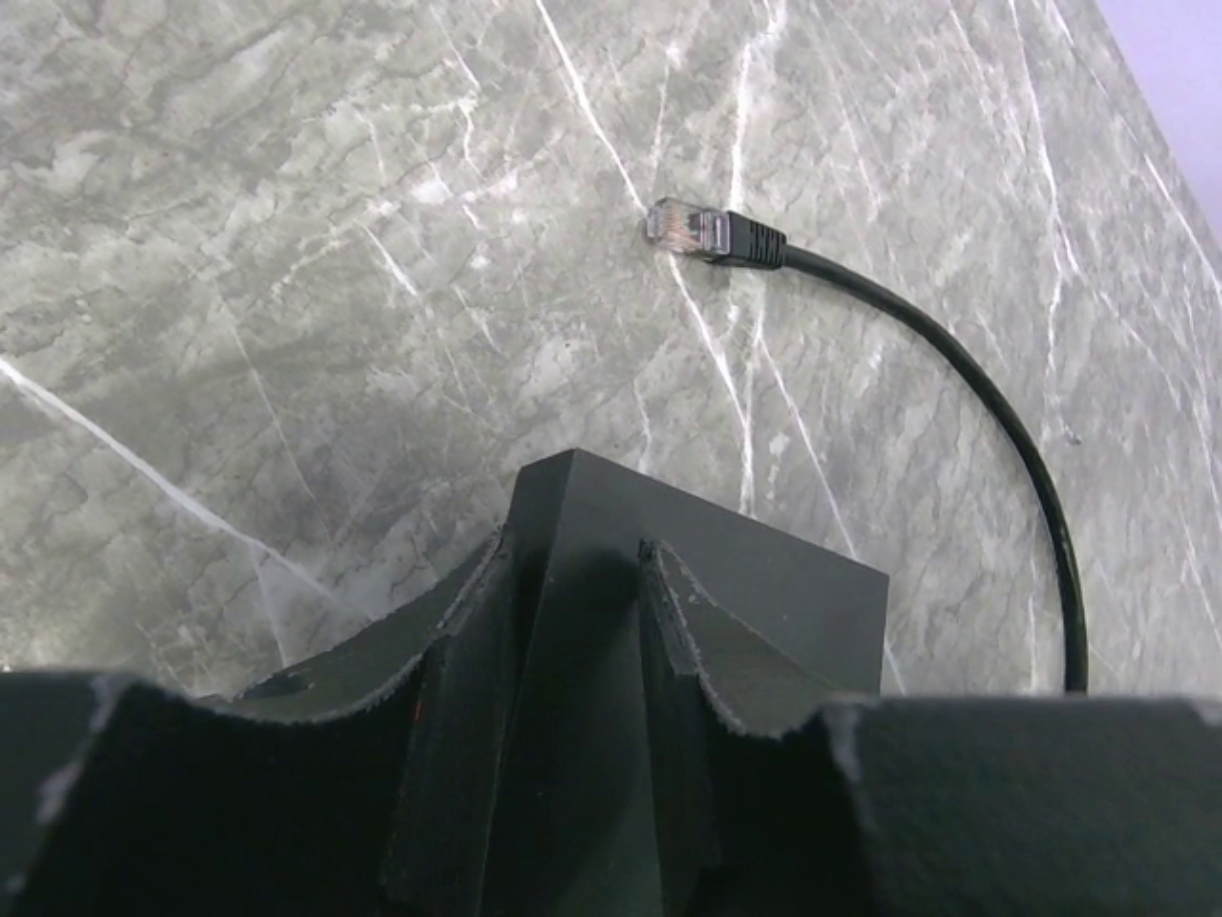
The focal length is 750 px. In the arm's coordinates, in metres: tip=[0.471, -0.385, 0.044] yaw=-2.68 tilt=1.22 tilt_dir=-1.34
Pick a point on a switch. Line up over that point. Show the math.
Switch: at (762, 591)
Spot straight below the gripper: (578, 552)
Offset right in the picture ≈ 0.047 m
Offset up in the picture ≈ -0.004 m
Picture right, in the arm's axes = (cos(yaw), sin(yaw)) = (cos(-2.68), sin(-2.68)) = (-0.895, -0.445)
Picture up, in the arm's axes = (-sin(yaw), cos(yaw)) = (0.445, -0.895)
Move = offset right × picture right + offset up × picture up = 0.047 × (-0.895, -0.445) + (-0.004) × (0.445, -0.895) = (-0.044, -0.017) m
Goal = tip + move = (0.471, -0.385) + (-0.044, -0.017) = (0.427, -0.402) m
Distance to move = √((-0.044)² + (-0.017)²) = 0.047 m
Lined up before the move (within 0.02 m)? 0.047 ≥ 0.02, so no
